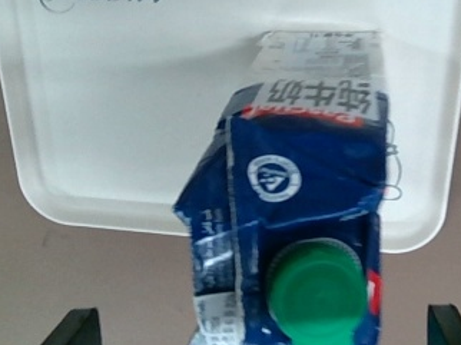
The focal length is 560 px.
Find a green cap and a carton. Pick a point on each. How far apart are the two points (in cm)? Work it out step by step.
Green cap: pixel (319, 304), depth: about 17.0 cm
Carton: pixel (298, 226), depth: about 17.3 cm
Gap across the image: about 2.4 cm
Depth gap = 17.3 - 17.0 = 0.3 cm
Total distance = sqrt(gap across the image^2 + depth gap^2) = sqrt(2.4^2 + 0.3^2) = 2.4 cm
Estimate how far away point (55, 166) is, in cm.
40.3
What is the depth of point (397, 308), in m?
0.42
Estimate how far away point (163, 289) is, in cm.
43.7
